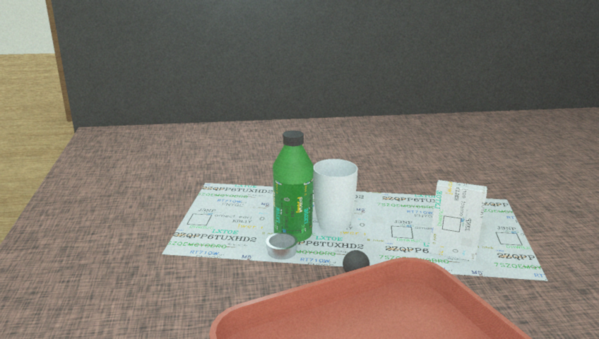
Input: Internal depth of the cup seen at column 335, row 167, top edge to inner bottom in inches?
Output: 3.8 inches
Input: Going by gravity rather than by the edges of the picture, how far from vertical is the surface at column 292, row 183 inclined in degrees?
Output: 1 degree
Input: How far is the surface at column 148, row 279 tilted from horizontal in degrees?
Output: 0 degrees
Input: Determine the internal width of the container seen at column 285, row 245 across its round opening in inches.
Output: 1.5 inches
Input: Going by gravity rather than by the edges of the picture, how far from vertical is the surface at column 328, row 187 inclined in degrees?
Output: 1 degree
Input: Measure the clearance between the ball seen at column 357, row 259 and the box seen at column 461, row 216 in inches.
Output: 4.2 inches
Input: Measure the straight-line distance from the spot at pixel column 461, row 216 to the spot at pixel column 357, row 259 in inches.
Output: 6.3 inches
